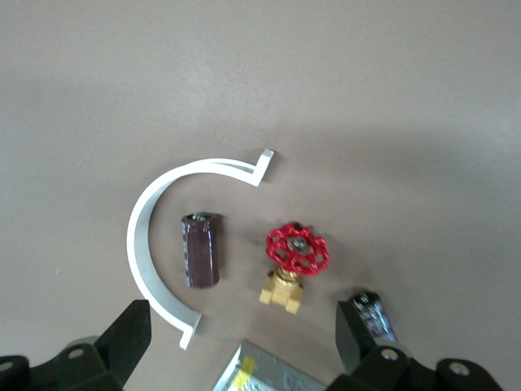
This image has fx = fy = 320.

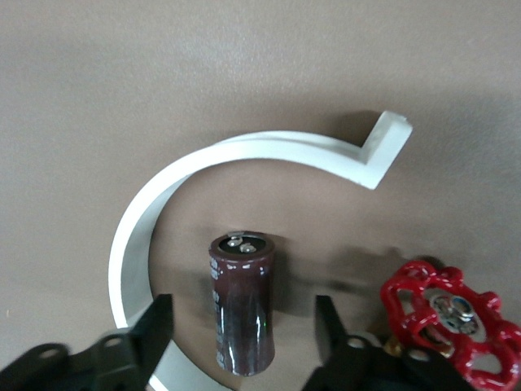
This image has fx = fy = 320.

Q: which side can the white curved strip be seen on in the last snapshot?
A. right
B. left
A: A
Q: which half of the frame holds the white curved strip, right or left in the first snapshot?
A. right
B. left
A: B
